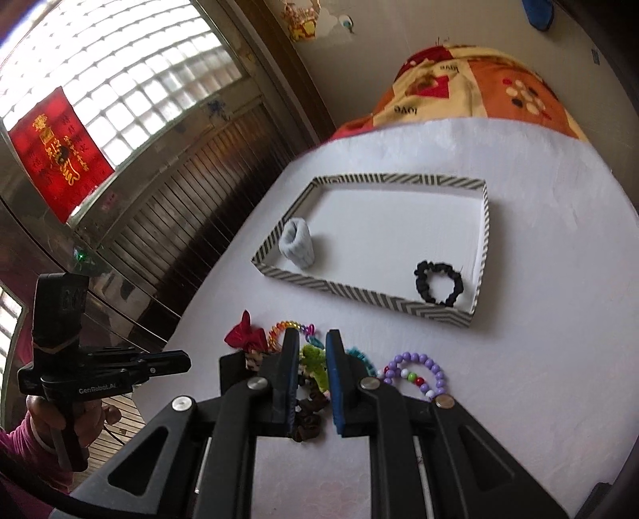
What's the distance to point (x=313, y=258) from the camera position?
The camera is separated from point (x=313, y=258) by 374 mm.

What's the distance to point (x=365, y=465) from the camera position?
The camera is separated from point (x=365, y=465) by 181 mm.

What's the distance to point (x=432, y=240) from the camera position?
The camera is separated from point (x=432, y=240) by 306 mm.

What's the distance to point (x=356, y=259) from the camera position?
The camera is separated from point (x=356, y=259) by 346 mm.

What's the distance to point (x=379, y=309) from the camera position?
The camera is separated from point (x=379, y=309) by 284 mm.

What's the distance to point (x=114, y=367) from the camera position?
The camera is separated from point (x=114, y=367) by 142 mm.

